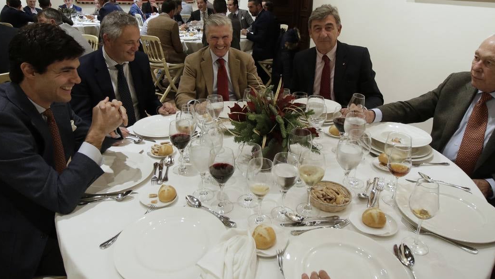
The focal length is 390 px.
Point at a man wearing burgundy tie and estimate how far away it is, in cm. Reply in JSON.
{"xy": [27, 164], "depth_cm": 107.3}
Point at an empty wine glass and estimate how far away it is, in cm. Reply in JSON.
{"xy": [423, 211], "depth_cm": 98.6}
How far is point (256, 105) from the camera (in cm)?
131.5
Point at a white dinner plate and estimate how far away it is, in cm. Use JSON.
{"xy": [458, 215], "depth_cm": 108.1}
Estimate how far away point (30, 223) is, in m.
1.164
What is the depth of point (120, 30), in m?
1.937
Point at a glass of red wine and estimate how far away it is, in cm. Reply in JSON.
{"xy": [222, 175], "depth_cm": 109.6}
